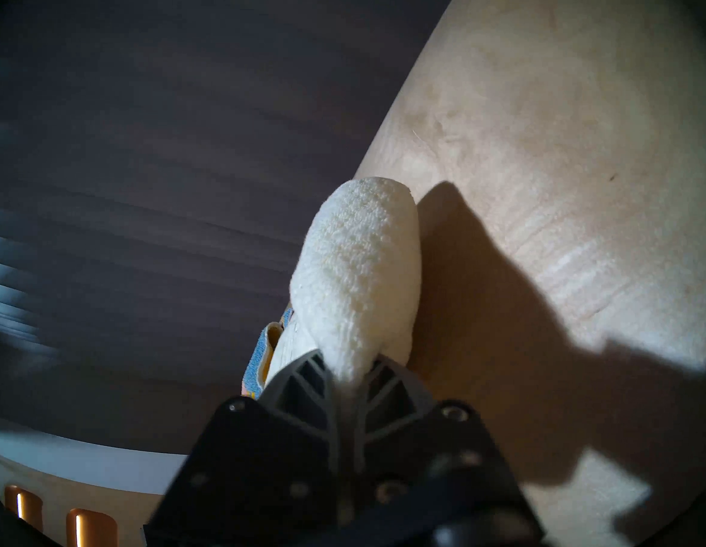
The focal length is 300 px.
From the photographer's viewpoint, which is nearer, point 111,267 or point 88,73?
point 88,73

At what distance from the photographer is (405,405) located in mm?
86

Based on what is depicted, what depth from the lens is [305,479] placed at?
5.5 centimetres

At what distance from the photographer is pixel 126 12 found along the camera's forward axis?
1.572 ft

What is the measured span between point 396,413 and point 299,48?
0.81 meters

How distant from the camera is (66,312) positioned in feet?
4.30

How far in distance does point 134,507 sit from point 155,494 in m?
0.35

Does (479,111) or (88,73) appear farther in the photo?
(88,73)

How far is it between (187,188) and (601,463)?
1082mm

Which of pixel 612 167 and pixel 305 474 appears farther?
pixel 612 167

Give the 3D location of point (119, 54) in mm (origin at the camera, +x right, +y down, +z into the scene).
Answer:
(-577, -541, 555)

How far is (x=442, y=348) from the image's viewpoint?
0.17 metres

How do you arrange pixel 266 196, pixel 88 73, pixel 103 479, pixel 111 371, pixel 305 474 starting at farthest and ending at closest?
pixel 111 371
pixel 103 479
pixel 266 196
pixel 88 73
pixel 305 474

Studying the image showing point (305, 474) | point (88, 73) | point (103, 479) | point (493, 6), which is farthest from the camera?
point (103, 479)

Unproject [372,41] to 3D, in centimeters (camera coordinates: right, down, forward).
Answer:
(4.8, -56.3, 64.4)

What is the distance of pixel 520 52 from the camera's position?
5.68 inches

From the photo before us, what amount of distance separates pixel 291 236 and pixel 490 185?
3.323 ft

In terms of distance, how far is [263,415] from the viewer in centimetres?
7.2

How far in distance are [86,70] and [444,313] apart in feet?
3.29

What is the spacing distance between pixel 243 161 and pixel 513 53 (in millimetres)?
855

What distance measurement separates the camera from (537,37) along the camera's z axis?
5.21 inches

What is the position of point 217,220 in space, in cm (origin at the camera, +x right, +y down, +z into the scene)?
(-48.4, -19.0, 101.1)

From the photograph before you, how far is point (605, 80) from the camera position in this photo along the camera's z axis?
99mm
